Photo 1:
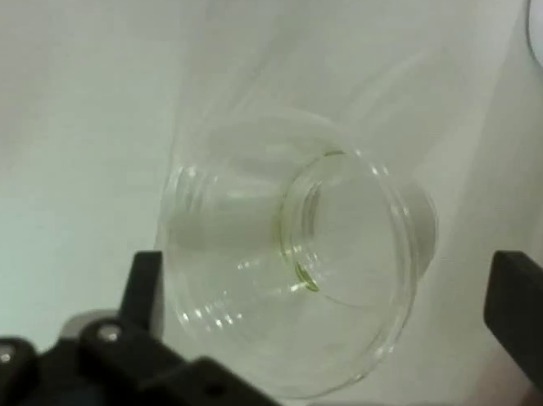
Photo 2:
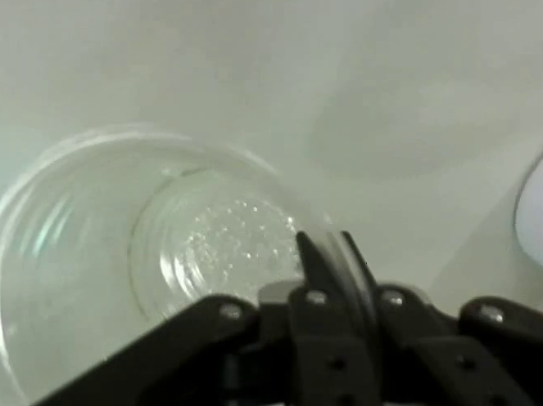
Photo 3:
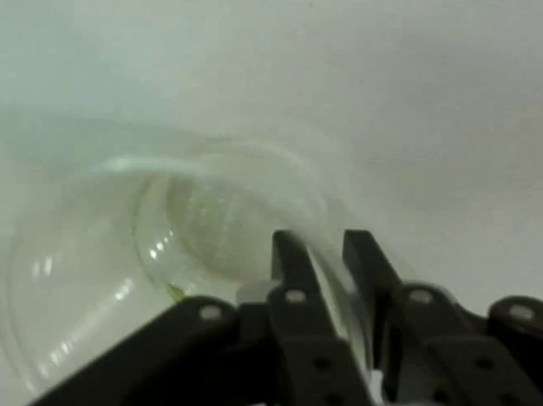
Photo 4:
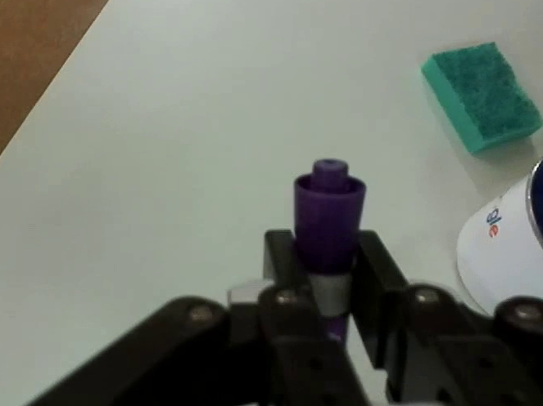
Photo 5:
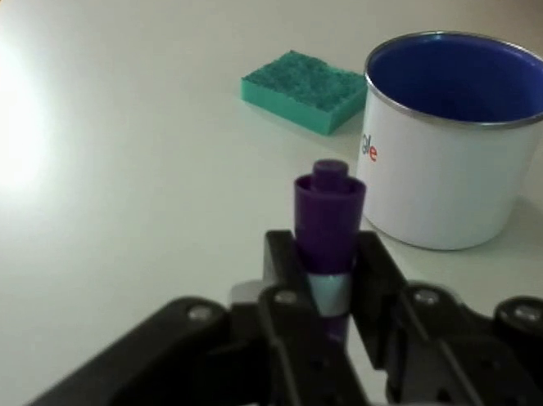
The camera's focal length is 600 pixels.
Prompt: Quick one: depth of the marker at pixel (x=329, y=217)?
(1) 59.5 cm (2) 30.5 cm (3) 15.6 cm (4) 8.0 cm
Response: 3

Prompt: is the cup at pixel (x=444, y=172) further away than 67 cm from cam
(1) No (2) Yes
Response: 1

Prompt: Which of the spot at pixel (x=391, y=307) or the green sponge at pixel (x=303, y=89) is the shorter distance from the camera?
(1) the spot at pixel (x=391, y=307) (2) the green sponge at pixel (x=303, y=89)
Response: 1

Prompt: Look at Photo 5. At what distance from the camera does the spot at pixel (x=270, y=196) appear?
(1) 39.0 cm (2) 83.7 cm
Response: 1

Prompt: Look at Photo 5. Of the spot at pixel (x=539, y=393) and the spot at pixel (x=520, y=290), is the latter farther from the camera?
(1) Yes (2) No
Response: 1

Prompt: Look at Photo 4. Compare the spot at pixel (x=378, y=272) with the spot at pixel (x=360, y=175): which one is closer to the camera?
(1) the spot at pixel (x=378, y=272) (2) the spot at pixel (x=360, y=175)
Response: 1

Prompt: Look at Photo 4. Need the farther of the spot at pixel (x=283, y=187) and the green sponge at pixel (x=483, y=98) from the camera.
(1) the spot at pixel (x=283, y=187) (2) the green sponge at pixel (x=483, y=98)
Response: 2

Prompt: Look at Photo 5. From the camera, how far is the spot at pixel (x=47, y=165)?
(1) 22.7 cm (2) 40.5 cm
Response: 2

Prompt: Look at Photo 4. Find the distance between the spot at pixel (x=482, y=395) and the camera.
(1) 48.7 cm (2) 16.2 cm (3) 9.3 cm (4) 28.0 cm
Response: 3

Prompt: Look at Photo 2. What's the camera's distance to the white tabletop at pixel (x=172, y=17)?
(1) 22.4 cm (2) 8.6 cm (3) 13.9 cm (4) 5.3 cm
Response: 1

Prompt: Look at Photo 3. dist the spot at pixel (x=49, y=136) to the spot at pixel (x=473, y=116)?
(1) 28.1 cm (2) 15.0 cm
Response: 2

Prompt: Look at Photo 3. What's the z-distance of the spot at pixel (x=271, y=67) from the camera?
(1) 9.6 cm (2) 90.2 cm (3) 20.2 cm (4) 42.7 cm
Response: 3

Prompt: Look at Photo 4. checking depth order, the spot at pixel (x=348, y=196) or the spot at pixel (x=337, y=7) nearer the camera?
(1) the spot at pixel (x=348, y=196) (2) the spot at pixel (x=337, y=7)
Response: 1

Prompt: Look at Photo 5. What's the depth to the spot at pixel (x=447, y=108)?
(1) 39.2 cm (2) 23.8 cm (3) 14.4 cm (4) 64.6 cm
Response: 1

